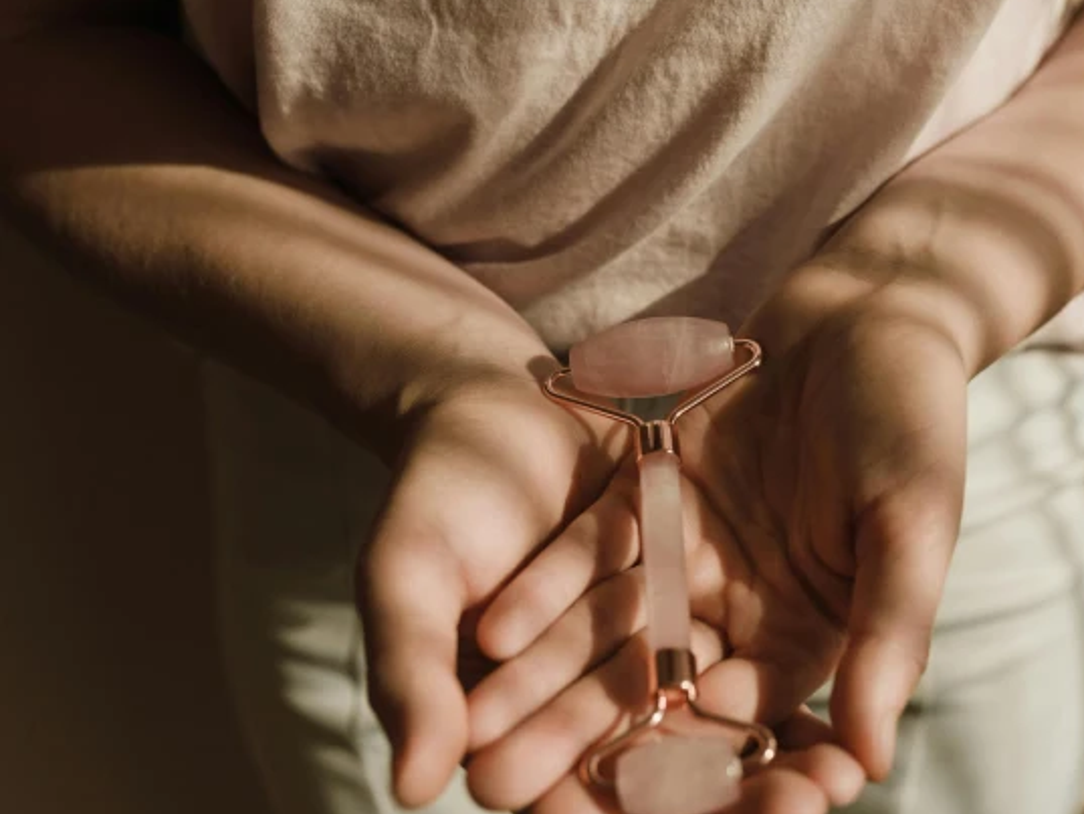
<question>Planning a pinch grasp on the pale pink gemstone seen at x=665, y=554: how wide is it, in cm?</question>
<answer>1.0 centimetres</answer>
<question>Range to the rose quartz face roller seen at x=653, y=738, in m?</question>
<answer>The depth is 0.512 metres.</answer>
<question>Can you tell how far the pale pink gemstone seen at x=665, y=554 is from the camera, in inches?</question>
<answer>Maybe 20.7 inches.</answer>
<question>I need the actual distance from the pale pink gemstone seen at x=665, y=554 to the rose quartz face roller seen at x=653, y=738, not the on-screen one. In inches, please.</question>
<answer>Best guess: 1.9 inches.</answer>
